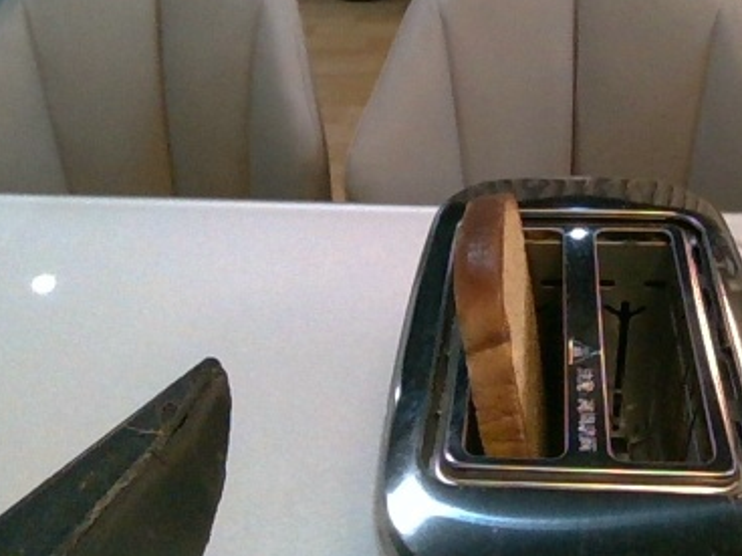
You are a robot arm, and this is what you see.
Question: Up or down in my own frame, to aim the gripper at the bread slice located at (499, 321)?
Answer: Down.

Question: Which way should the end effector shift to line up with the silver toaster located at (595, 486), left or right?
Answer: Right.

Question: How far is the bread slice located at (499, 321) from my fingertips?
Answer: 7.8 inches.

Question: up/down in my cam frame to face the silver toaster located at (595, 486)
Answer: Down.

